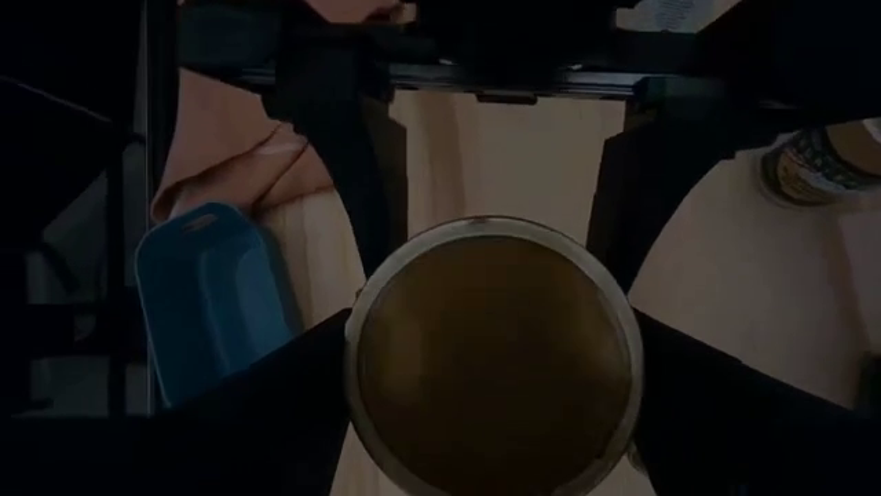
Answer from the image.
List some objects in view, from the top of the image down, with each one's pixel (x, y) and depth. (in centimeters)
- orange cloth: [225, 148], 39.2 cm
- blue plastic tray: [216, 295], 40.3 cm

